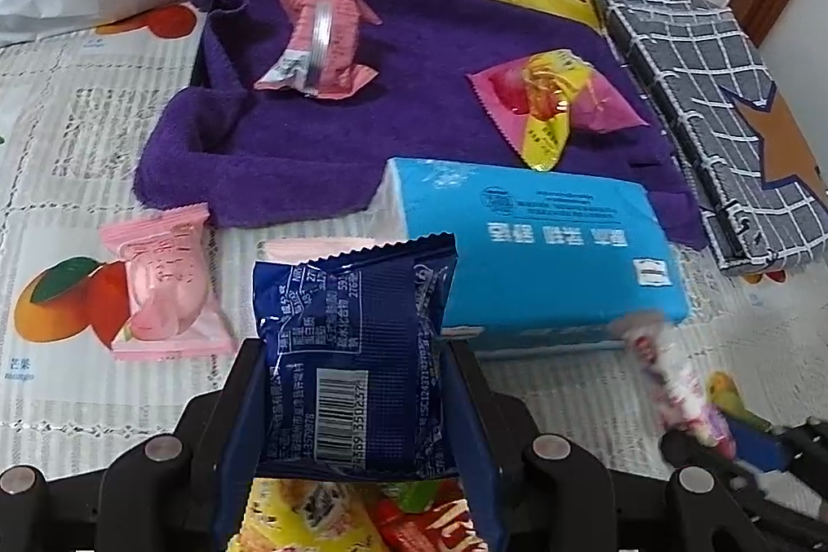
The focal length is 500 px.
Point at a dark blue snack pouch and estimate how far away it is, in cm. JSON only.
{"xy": [347, 327], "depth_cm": 10.9}
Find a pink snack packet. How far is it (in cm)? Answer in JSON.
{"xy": [316, 65], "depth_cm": 29.0}
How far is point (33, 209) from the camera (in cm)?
23.9
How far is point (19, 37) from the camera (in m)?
0.31
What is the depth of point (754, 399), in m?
0.25
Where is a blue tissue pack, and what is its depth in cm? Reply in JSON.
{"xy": [560, 257], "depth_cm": 21.2}
